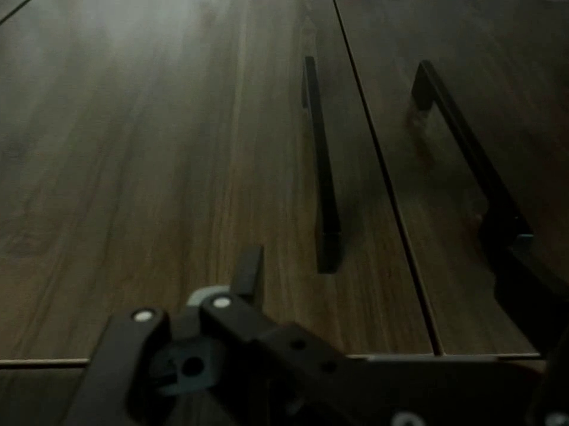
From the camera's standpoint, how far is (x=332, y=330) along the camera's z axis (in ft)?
0.729

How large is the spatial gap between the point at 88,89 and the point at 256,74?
15.4 cm

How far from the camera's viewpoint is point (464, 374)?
9.0 cm

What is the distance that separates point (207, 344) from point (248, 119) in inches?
10.99

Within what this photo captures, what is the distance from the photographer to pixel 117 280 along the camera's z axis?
244 millimetres

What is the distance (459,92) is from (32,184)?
0.370 m

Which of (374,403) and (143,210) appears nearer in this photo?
(374,403)

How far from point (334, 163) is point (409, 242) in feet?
0.295

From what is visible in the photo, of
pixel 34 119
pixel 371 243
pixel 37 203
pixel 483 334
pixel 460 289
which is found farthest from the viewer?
pixel 34 119

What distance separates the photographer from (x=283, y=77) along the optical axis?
16.82 inches

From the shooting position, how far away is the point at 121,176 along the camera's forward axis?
1.018 feet

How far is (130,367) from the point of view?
9.0 centimetres

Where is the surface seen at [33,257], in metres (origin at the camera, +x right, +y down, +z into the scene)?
(-0.144, 0.025, 0.254)

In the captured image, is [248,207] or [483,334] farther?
[248,207]

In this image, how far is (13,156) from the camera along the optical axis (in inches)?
12.71

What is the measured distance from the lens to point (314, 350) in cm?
8.9

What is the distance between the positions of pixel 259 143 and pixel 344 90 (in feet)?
0.388

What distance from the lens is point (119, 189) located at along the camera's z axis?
30.0cm

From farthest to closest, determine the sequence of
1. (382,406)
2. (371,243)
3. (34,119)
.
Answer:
(34,119)
(371,243)
(382,406)

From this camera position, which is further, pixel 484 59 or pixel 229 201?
pixel 484 59

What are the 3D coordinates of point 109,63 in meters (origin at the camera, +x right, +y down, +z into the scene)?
(-0.173, -0.149, 0.437)

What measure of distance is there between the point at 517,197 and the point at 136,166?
0.896 feet

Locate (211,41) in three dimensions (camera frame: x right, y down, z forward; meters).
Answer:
(-0.080, -0.190, 0.483)
